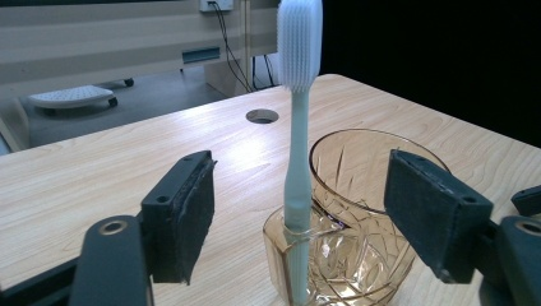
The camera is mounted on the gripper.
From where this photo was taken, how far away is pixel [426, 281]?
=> around 203 millimeters
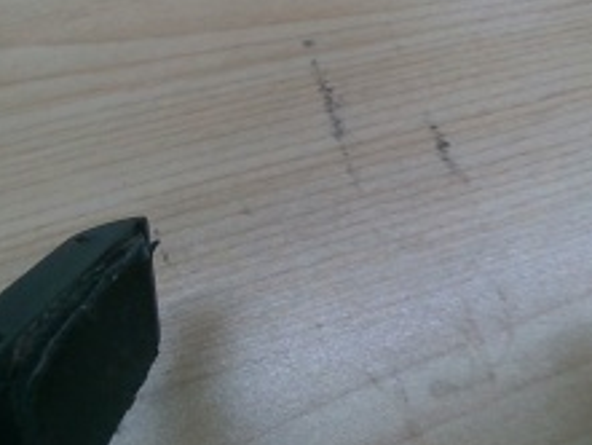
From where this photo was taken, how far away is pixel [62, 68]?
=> around 144 millimeters
